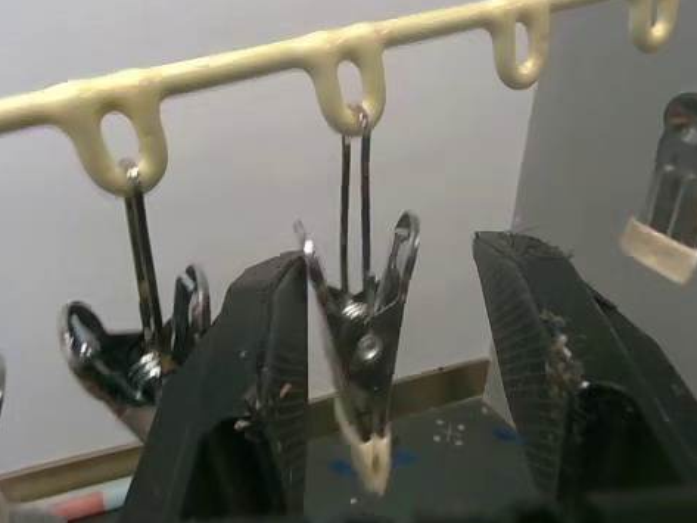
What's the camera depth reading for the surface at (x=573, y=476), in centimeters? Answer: 6.9
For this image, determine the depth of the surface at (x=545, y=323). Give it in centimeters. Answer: 7.3
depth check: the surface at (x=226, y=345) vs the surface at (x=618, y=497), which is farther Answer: surface at (x=226, y=345)
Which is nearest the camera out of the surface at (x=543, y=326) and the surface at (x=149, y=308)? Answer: surface at (x=543, y=326)
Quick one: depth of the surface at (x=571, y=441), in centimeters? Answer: 6.8
